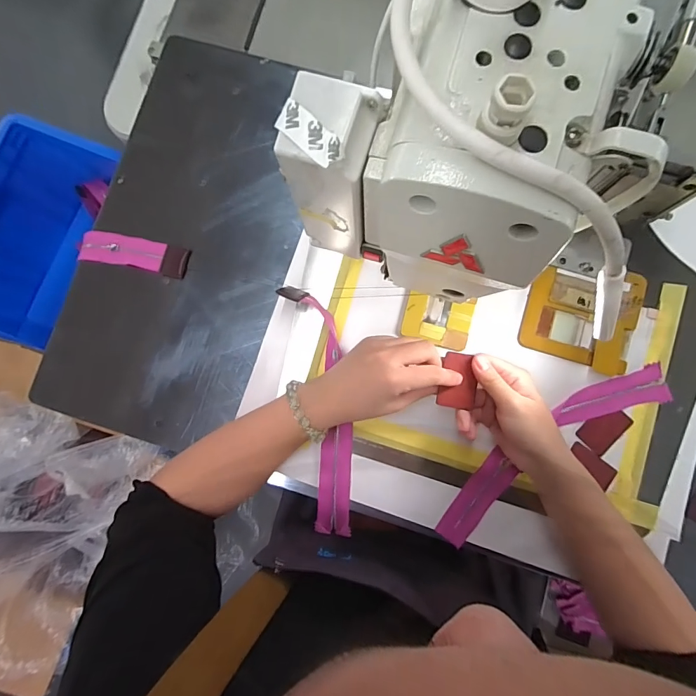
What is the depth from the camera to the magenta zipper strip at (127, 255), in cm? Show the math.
Edges: (80, 243), (187, 264)
True size parallel to the image plane ≈ 12.3 cm
Size in the image = √((187 - 80)² + (264 - 243)²) = 109 px
Focal length ≈ 400 px
Depth = focal length · true size / size in the image = 400 · 12.3 / 109 = 45.1 cm
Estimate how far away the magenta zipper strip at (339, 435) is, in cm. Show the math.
Edges: (304, 291), (344, 536)
True size parallel to the image plane ≈ 26.6 cm
Size in the image = √((344 - 304)² + (536 - 291)²) = 248 px
Depth = focal length · true size / size in the image = 400 · 26.6 / 248 = 42.9 cm
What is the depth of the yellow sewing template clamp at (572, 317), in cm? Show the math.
Edges: (527, 299), (636, 327)
True size parallel to the image plane ≈ 11.8 cm
Size in the image = √((636 - 527)² + (327 - 299)²) = 113 px
Depth = focal length · true size / size in the image = 400 · 11.8 / 113 = 41.8 cm
